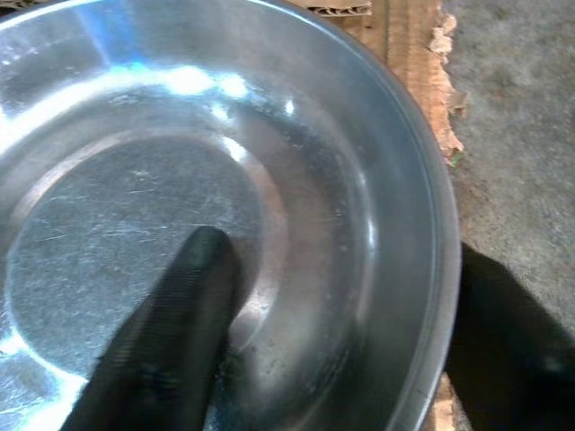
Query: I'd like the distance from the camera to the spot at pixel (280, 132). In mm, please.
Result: about 122 millimetres
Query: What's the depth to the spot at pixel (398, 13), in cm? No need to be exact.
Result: about 15 centimetres
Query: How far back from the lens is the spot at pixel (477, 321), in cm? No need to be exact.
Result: about 7 centimetres
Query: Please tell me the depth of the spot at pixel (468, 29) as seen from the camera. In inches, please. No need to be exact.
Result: about 6 inches
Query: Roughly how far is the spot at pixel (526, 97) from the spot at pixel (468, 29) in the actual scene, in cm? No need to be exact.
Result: about 4 centimetres
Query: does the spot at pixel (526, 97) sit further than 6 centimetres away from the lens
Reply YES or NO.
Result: YES
